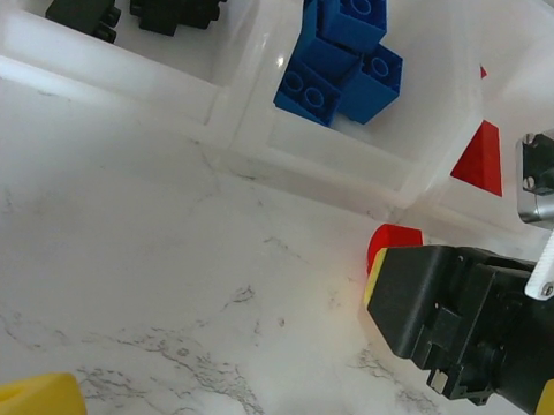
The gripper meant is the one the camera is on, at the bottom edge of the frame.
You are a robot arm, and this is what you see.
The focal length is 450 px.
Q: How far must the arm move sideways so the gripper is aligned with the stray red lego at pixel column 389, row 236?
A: Estimate: 4.8 cm to the right.
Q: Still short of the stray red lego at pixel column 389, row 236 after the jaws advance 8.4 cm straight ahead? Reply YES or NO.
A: YES.
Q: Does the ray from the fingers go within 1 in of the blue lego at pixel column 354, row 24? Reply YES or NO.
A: NO.
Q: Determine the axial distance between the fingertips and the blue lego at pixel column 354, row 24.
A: About 21.2 cm.
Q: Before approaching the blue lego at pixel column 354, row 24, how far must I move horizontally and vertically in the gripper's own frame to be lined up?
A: Shift 2.3 cm to the right and 6.3 cm up.
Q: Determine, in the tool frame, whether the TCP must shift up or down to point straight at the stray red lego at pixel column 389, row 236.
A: Shift down.
